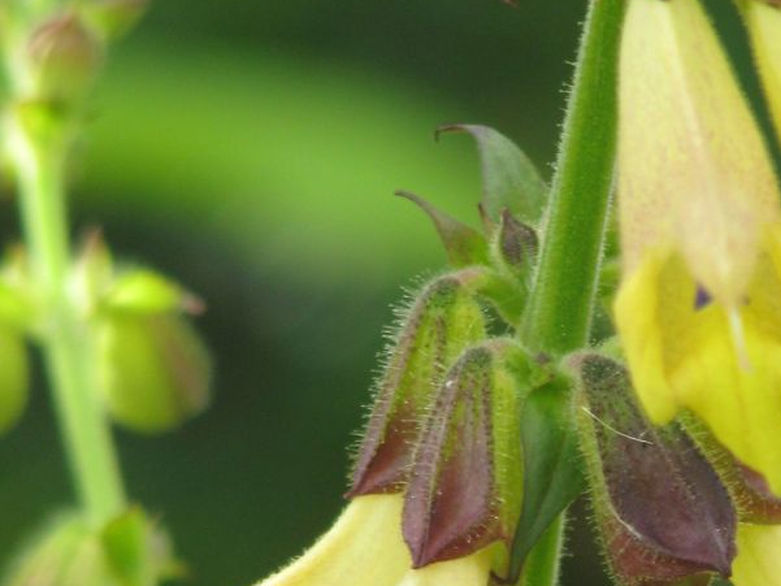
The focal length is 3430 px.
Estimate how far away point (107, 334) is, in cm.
27.6
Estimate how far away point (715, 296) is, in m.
0.161
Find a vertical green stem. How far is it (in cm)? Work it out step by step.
Pixel: (68, 326)
Endpoints: (16, 120), (100, 522)
Apparent size = √((100 - 16)² + (522 - 120)²) = 411 px
Physical size ≈ 3.3 cm
Distance = focal length · physical size / apparent size = 3430 · 3.3 / 411 = 27.5 cm
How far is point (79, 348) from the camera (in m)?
0.273
